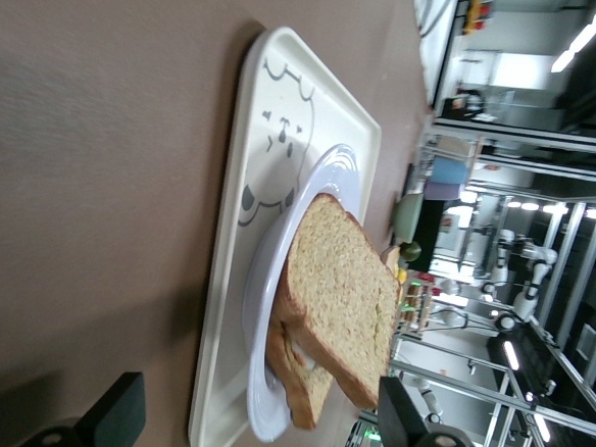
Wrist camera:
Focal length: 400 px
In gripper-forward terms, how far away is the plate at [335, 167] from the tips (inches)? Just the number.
5.4
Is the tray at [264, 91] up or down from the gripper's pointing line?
up
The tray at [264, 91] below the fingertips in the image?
no
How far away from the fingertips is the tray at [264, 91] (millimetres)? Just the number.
165
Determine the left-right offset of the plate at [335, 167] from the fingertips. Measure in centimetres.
4.5 to the right
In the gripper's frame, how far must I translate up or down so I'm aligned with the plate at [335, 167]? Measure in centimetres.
10.9 up
